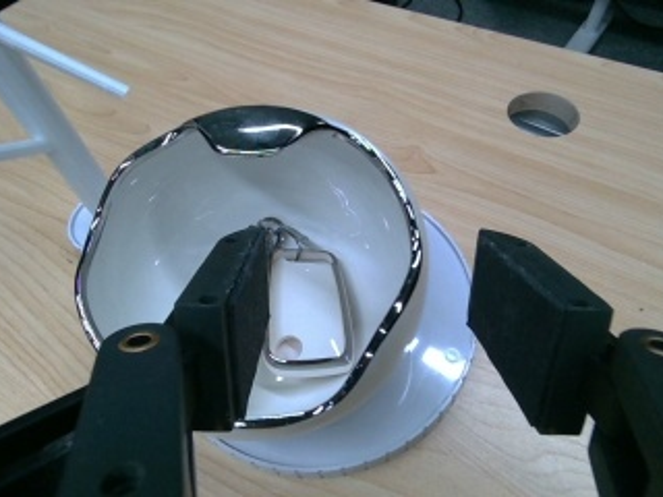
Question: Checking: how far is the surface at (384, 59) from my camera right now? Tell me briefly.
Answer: Looks like 376mm.

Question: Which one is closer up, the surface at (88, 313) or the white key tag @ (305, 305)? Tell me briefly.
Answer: the surface at (88, 313)

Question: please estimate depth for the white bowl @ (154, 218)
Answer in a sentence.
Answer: The white bowl @ (154, 218) sits about 206mm away.

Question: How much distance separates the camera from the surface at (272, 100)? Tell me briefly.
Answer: Close to 358mm.

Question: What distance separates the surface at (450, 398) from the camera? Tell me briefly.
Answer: Around 206mm.

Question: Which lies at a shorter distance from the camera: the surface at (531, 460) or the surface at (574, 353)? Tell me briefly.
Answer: Should be the surface at (574, 353).

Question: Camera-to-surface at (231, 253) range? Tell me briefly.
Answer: Roughly 91mm.

